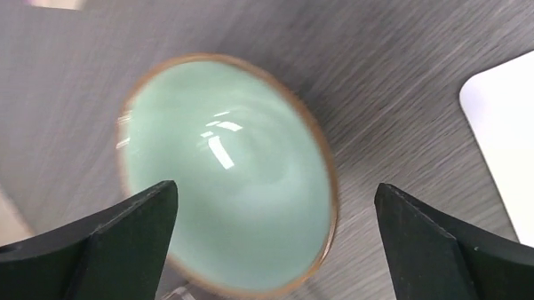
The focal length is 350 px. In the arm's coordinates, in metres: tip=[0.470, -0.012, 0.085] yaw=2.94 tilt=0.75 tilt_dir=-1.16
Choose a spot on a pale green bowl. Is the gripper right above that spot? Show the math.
Pale green bowl: pixel (207, 122)
Going straight down, the gripper lands at: (325, 153)
Gap right in the picture ≈ -0.054 m
Gap up in the picture ≈ 0.020 m
Picture right, in the arm's axes = (cos(yaw), sin(yaw)) = (cos(2.94), sin(2.94)) = (-0.980, 0.200)
Picture up, in the arm's axes = (-sin(yaw), cos(yaw)) = (-0.200, -0.980)
Move = gap right × picture right + gap up × picture up = -0.054 × (-0.980, 0.200) + 0.020 × (-0.200, -0.980) = (0.049, -0.030) m
New position = tip + move = (0.470, -0.012) + (0.049, -0.030) = (0.519, -0.042) m
Distance to move = √(0.049² + (-0.030)²) = 0.057 m
Lined up (within 0.02 m)? 0.057 ≥ 0.02, so no
